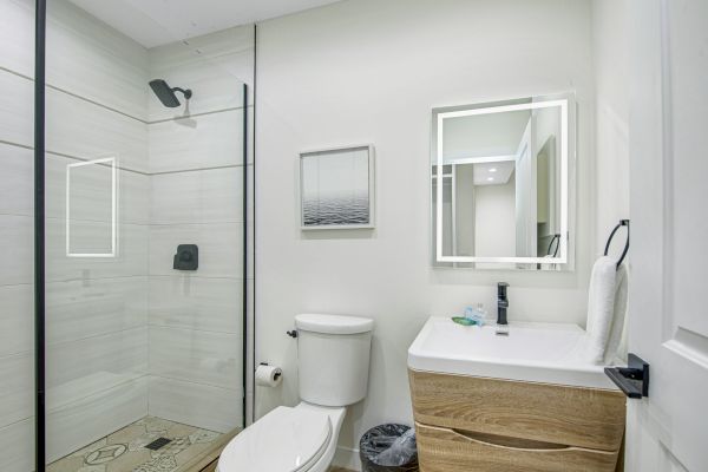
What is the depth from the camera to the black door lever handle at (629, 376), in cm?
68.9
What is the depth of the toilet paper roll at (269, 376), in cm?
186.3
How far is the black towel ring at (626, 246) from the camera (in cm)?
111.0
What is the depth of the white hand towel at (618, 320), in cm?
107.0
